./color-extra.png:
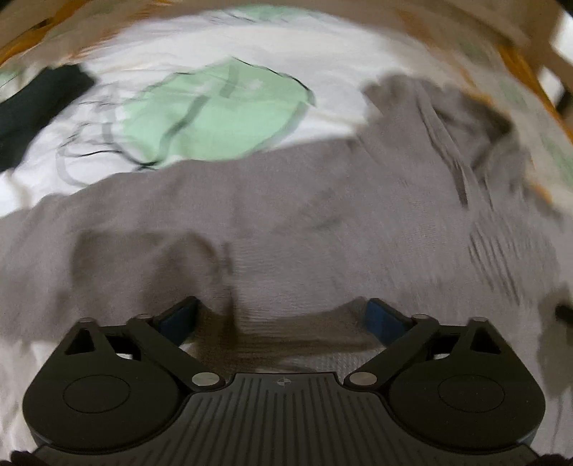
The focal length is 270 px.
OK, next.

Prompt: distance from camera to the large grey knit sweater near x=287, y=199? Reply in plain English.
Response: Approximately 17.1 cm.

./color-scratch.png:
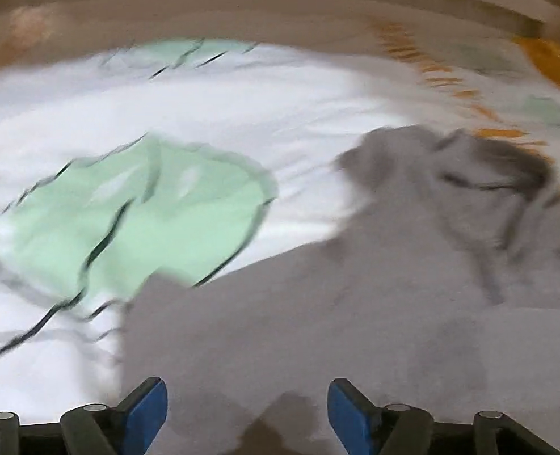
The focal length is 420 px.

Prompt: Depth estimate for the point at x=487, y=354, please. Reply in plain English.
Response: About 20.4 cm from the camera.

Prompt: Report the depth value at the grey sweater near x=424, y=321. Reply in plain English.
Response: The camera is 21.9 cm from the grey sweater near x=424, y=321.

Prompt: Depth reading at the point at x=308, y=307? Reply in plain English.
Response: I'd estimate 22.3 cm.

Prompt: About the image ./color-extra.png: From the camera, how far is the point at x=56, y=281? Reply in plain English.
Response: Its depth is about 12.3 cm.

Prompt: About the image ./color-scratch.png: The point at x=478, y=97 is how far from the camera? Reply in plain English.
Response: Roughly 59.3 cm from the viewpoint.

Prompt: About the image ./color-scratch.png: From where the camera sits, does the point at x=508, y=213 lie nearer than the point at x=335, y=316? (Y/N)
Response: N.

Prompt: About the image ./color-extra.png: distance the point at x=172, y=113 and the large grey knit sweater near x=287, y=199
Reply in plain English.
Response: I get 15.3 cm.

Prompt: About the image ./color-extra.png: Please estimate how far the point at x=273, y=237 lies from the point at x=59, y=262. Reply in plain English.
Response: Straight line: 14.4 cm.

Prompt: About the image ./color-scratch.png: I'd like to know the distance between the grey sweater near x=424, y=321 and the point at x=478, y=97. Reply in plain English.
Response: ~51.2 cm

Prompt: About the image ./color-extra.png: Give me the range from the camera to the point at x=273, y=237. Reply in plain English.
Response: Its depth is about 15.5 cm.

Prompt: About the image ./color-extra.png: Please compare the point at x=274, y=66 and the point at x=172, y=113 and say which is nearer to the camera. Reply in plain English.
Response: Looks like the point at x=172, y=113.

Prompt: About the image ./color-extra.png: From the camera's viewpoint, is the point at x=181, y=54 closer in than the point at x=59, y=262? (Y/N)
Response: N.

